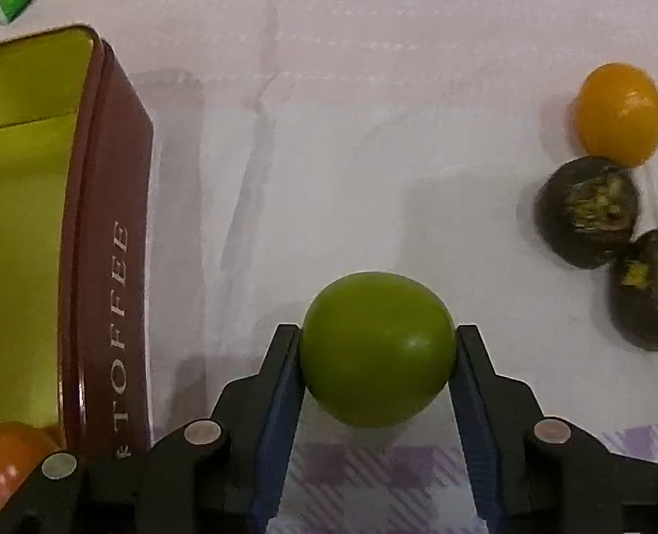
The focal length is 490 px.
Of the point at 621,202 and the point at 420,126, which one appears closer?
the point at 621,202

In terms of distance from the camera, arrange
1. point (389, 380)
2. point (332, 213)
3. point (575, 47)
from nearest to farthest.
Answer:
point (389, 380) < point (332, 213) < point (575, 47)

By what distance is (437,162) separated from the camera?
0.17 m

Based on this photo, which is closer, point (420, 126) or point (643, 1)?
point (420, 126)

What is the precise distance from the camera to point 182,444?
78mm

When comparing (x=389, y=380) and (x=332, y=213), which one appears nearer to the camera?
(x=389, y=380)

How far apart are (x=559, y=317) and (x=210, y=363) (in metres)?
0.11

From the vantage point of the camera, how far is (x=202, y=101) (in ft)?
0.58

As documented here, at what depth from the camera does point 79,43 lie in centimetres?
13.5

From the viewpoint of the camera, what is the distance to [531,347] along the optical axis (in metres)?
0.15

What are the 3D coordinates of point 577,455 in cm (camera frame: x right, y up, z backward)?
(3.9, -3.2, -6.9)

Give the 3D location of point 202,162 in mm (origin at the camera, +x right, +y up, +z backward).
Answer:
(-45, 36, -170)

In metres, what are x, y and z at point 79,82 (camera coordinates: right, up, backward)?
(-0.094, 0.065, -0.156)

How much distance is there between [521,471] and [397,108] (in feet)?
0.45

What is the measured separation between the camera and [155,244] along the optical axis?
16.1 centimetres

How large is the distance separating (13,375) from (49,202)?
65 millimetres

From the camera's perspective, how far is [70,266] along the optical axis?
0.356ft

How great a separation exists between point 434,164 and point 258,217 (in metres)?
0.06

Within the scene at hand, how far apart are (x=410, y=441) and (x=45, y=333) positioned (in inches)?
4.94

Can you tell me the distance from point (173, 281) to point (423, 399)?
9.1 cm

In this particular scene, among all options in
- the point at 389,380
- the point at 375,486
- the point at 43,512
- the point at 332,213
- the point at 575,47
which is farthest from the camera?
the point at 575,47

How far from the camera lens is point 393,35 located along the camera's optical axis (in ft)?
0.60

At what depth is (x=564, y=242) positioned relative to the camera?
0.483 feet
